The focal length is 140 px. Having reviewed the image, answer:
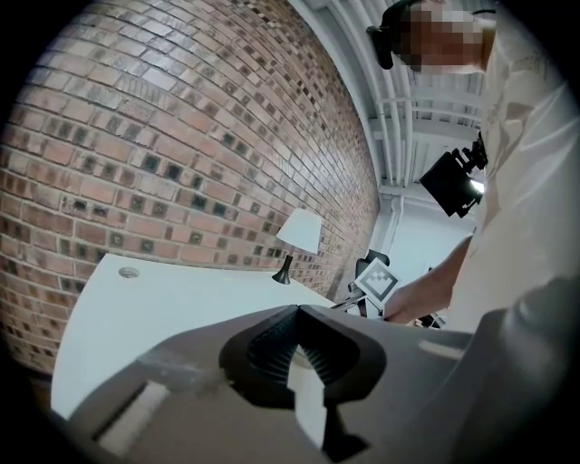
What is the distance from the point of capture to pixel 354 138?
3.596 ft

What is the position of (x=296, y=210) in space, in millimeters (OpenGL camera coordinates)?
(15, 107, -626)

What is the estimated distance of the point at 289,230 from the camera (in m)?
0.591

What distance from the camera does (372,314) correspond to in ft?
0.617

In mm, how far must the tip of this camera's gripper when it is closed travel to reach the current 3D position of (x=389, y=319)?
197

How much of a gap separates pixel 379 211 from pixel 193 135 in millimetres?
3319

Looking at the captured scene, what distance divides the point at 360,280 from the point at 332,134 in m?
1.004

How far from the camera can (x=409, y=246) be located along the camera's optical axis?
7.401ft

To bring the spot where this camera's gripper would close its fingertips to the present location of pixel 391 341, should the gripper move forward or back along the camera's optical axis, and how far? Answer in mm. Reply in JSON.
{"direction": "back", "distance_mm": 63}

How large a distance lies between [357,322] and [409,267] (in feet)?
10.281

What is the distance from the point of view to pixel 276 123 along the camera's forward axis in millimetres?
513

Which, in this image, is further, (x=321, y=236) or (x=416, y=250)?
(x=416, y=250)

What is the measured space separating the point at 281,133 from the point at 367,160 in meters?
1.433

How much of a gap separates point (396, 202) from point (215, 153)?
3031 mm

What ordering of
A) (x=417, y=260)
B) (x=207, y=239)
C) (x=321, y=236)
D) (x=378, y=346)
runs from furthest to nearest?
(x=417, y=260) > (x=321, y=236) > (x=207, y=239) > (x=378, y=346)

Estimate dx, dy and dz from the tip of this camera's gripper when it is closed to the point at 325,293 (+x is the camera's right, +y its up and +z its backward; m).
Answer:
(0.369, -0.644, -1.397)

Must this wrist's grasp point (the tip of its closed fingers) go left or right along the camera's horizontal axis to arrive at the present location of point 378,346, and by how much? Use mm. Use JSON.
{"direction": "right", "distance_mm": 31}

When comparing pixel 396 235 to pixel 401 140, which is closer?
pixel 401 140

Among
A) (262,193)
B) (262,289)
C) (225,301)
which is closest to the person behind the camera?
(225,301)

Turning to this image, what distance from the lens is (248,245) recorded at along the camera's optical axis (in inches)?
23.36

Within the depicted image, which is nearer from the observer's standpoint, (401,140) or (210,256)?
(210,256)

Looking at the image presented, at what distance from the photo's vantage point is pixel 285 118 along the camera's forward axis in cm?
53.5

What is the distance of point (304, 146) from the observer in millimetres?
670

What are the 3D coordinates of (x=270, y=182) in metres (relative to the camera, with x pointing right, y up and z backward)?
(-0.104, 0.231, -0.589)

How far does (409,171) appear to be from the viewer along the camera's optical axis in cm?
157.7

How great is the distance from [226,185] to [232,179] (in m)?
0.032

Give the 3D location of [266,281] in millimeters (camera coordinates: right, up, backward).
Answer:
(-120, -215, -591)
